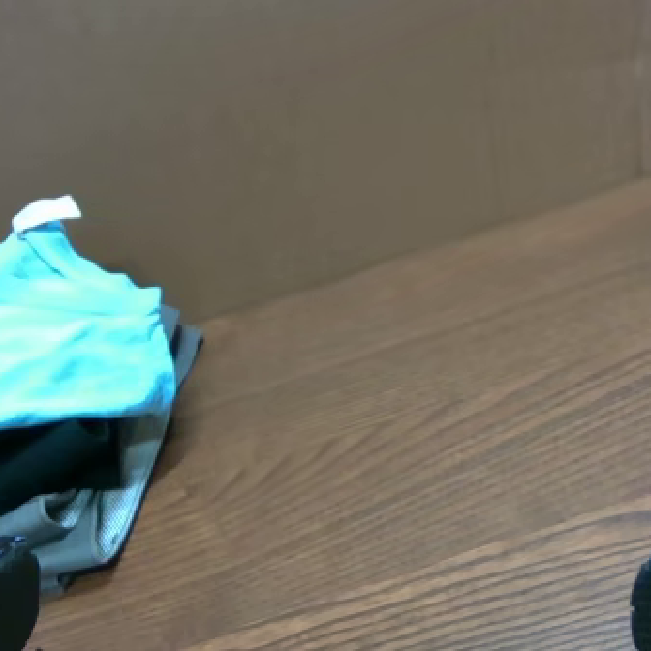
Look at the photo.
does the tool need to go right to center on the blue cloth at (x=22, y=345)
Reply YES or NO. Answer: NO
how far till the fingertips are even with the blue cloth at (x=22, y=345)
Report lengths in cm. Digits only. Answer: 27.7
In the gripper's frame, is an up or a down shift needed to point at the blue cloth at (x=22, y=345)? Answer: down
